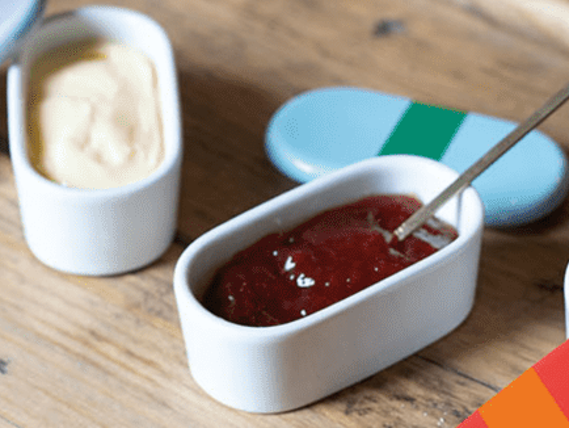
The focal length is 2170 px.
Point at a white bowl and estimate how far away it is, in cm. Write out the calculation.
Position in the image: (342, 323)
Endpoints: (190, 368), (481, 213)
Span in the image = √((481 − 190)² + (368 − 213)²) = 330 px
Physical span ≈ 8.3 cm
Depth = focal length × physical span ÷ span in the image = 2170 × 8.3 ÷ 330 = 54.6 cm
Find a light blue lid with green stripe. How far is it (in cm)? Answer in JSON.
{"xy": [418, 131], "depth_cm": 59.4}
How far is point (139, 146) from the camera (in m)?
0.58
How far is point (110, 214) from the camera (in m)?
0.56
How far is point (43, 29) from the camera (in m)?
0.60
